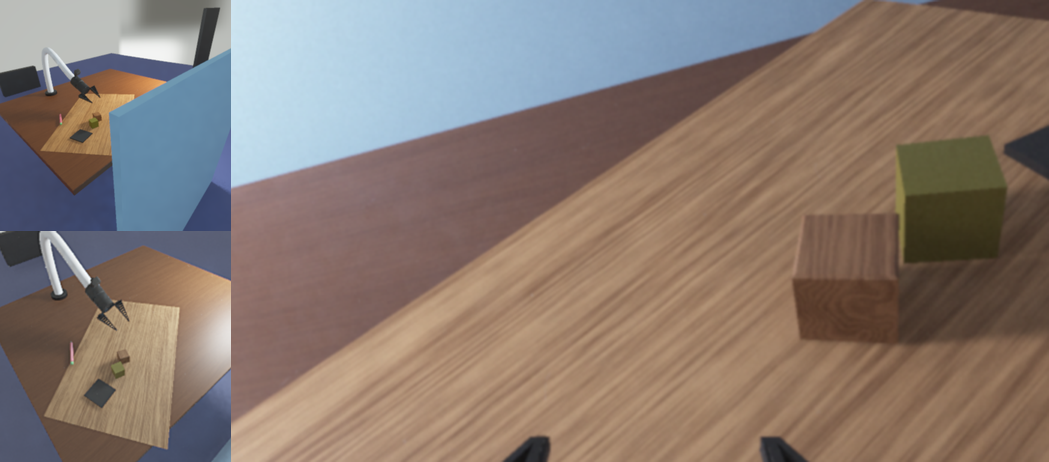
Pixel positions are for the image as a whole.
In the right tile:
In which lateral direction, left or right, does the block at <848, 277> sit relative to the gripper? Right
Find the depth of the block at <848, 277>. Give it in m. 0.246m
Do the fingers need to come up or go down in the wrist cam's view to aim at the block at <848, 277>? Up
